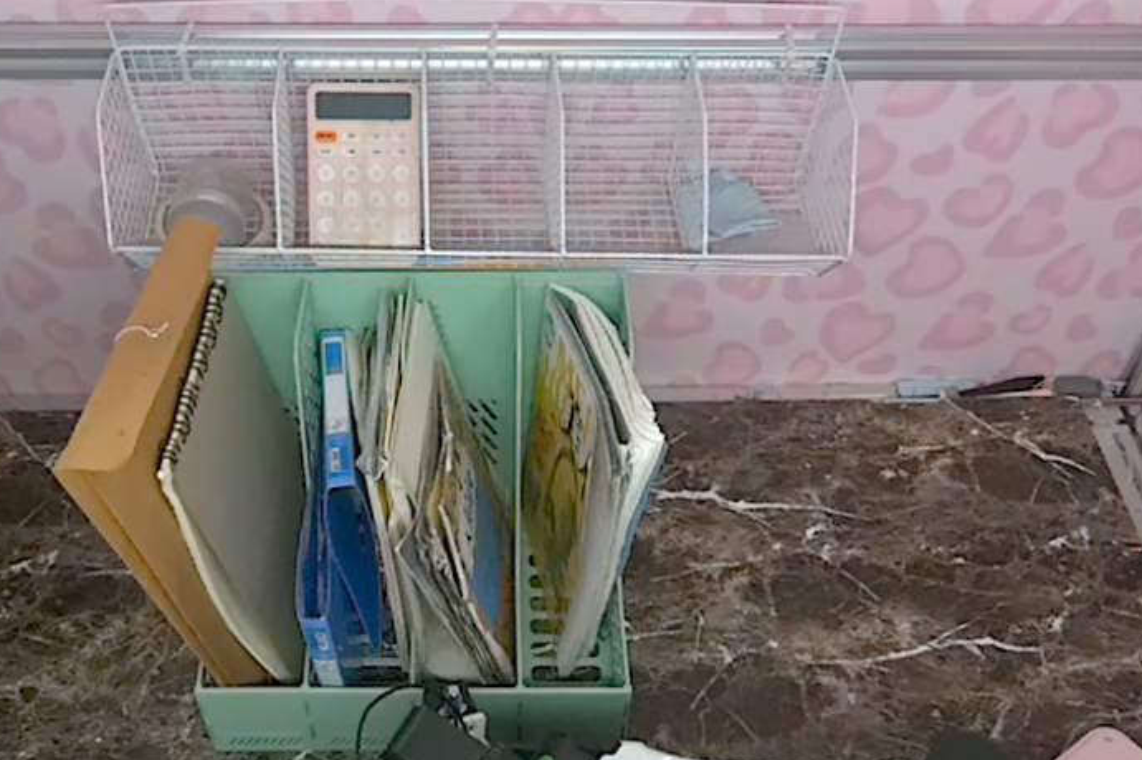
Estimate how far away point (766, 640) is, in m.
1.052
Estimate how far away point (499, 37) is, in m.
0.961
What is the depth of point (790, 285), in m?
1.178
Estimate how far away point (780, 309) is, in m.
1.197
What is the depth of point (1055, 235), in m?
1.132
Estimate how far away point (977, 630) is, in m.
1.058
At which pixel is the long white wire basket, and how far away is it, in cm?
(433, 129), 100.5 cm
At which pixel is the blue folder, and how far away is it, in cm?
(342, 584), 95.2 cm
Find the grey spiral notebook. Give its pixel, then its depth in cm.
(235, 513), 85.8 cm
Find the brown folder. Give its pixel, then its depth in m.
(109, 465), 0.737 m
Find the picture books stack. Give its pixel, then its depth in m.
(422, 427), 0.896 m
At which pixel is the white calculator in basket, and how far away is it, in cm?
(364, 137), 95.3 cm
